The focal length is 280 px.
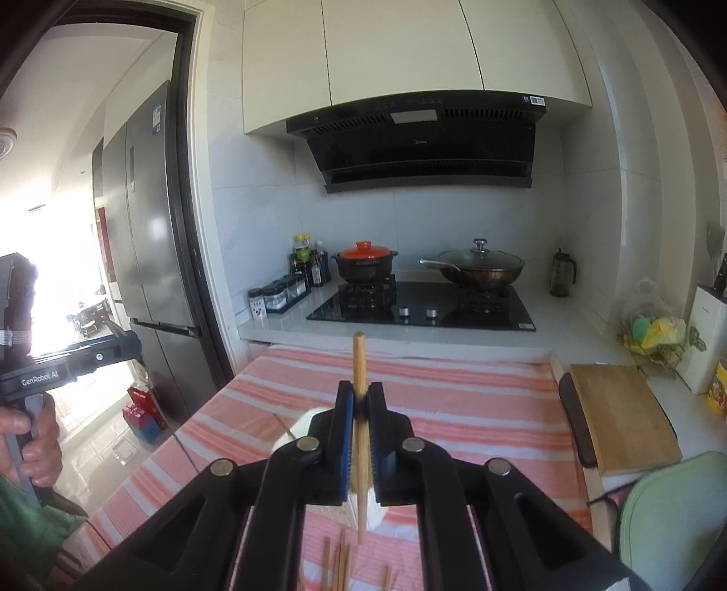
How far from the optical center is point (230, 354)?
947mm

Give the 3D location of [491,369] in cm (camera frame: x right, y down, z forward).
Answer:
(34.8, 14.5, 66.2)

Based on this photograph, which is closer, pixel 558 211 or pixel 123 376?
pixel 558 211

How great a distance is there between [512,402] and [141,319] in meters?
1.66

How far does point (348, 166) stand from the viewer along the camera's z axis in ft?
3.40

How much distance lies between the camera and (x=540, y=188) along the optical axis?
922mm

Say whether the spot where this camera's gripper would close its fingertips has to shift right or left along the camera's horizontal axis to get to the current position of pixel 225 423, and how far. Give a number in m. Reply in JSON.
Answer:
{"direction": "left", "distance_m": 0.313}

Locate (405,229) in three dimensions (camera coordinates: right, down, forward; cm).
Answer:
(21.1, -38.0, 120.6)

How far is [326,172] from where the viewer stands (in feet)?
3.56

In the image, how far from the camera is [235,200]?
0.89 m

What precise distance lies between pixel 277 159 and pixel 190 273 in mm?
650

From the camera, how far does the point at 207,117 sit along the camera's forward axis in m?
0.68

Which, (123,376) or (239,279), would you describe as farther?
(123,376)

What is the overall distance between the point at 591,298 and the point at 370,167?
3.243ft

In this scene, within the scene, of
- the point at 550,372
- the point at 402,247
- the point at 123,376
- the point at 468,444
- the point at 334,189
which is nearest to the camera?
the point at 468,444

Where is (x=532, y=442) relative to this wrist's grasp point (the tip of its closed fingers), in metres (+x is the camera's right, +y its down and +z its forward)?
(0.336, 0.213, 0.294)

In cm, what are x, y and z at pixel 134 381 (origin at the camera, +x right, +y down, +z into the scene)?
(-176.1, 52.8, 162.1)

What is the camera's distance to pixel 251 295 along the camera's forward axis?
3.173 feet

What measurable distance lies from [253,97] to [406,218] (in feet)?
2.79

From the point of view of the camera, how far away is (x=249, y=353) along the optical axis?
1.01 meters

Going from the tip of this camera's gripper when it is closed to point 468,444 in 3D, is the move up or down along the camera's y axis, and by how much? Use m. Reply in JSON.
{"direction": "down", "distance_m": 0.210}

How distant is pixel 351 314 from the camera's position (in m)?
0.96

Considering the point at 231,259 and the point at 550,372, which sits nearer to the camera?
the point at 550,372

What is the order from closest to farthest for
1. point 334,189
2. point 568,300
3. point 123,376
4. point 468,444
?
point 468,444 < point 568,300 < point 334,189 < point 123,376

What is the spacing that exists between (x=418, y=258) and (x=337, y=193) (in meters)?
0.49

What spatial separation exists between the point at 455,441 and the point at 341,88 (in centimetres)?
104.5

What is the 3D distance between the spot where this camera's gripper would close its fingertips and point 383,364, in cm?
63.6
